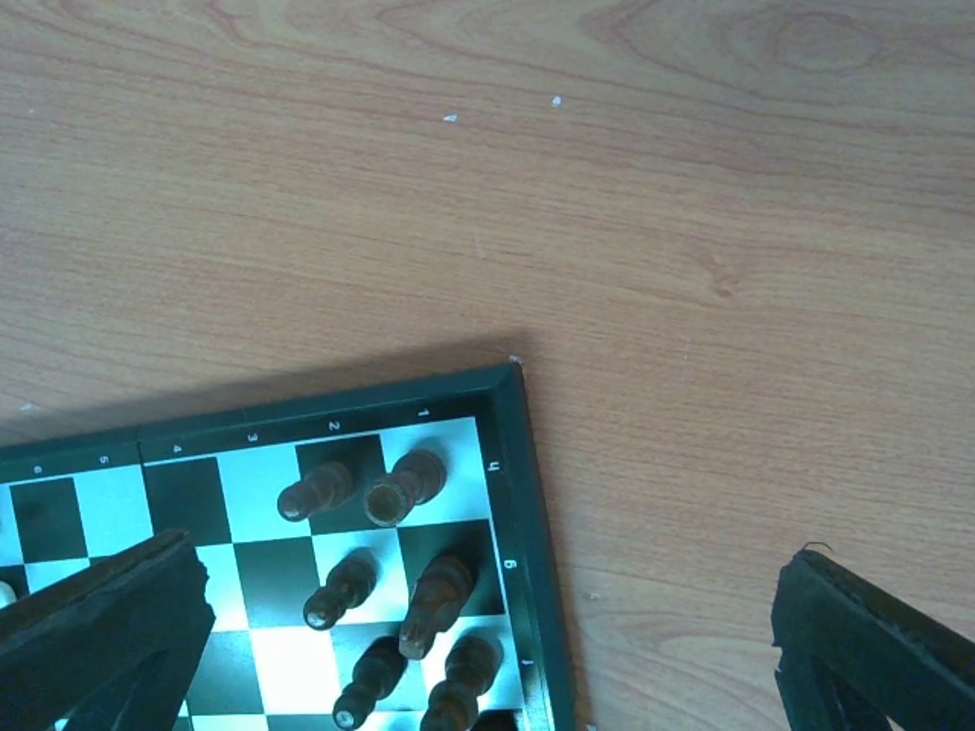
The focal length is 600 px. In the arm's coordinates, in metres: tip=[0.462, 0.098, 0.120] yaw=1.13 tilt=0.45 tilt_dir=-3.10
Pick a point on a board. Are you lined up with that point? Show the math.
Board: pixel (83, 498)
Going straight down, the gripper lands at: (565, 452)
Error right in the picture ≈ -0.179 m
Error up in the picture ≈ -0.025 m
Picture right, in the arm's axes = (cos(yaw), sin(yaw)) = (cos(1.13), sin(1.13)) = (0.427, 0.904)
Picture up, in the arm's axes = (-sin(yaw), cos(yaw)) = (-0.904, 0.427)
Move = error right × picture right + error up × picture up = -0.179 × (0.427, 0.904) + (-0.025) × (-0.904, 0.427) = (-0.054, -0.172) m
New position = tip + move = (0.462, 0.098) + (-0.054, -0.172) = (0.408, -0.074) m
Distance to move = √((-0.054)² + (-0.172)²) = 0.180 m
Lined up (within 0.02 m)? 0.180 ≥ 0.02, so no
